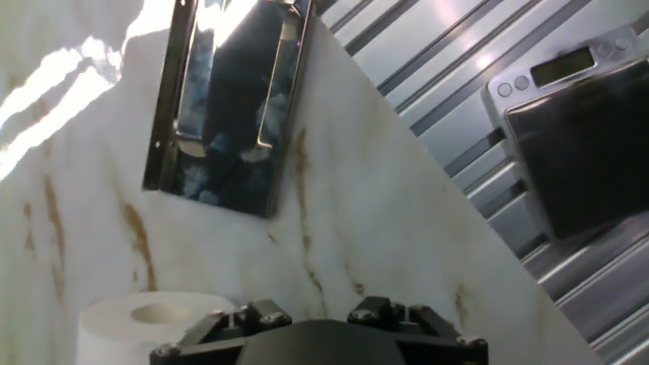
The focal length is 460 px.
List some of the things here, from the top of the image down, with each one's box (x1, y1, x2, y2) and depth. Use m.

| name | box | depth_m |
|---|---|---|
| shiny metal bracket | [143, 0, 313, 217] | 0.353 |
| silver digital scale | [483, 26, 649, 241] | 0.321 |
| white paper roll | [76, 292, 234, 365] | 0.283 |

